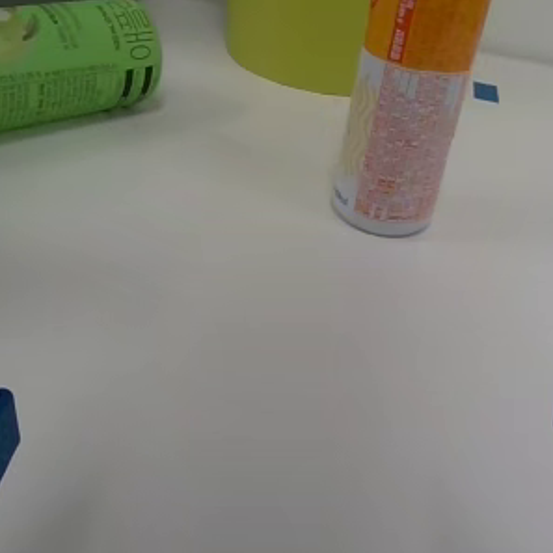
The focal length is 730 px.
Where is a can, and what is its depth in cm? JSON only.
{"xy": [410, 92], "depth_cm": 32.2}
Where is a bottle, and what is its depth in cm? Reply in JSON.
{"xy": [0, 73], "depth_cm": 36.5}
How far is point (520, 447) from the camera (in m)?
0.255
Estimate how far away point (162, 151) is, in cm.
40.8
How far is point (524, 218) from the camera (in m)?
0.401
